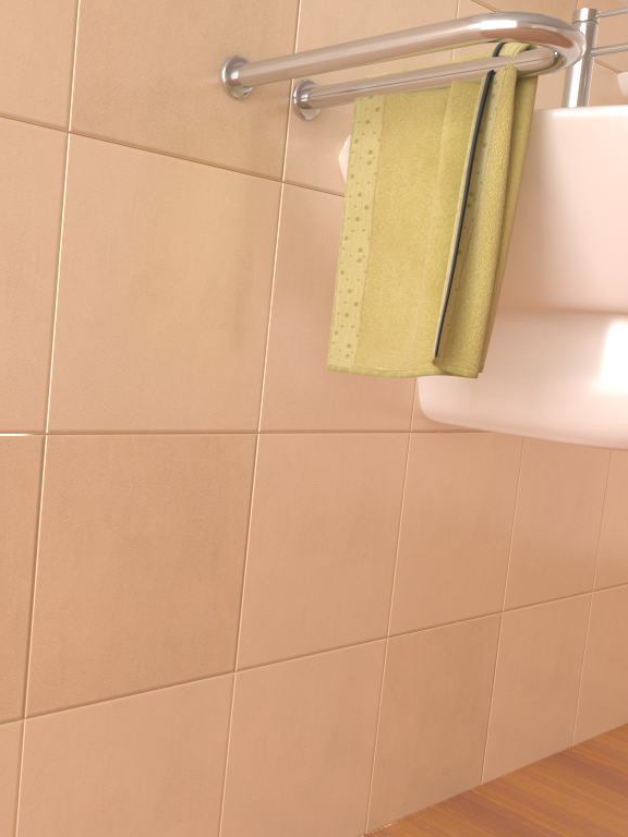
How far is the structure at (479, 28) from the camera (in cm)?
86.9
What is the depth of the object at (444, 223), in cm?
91.5
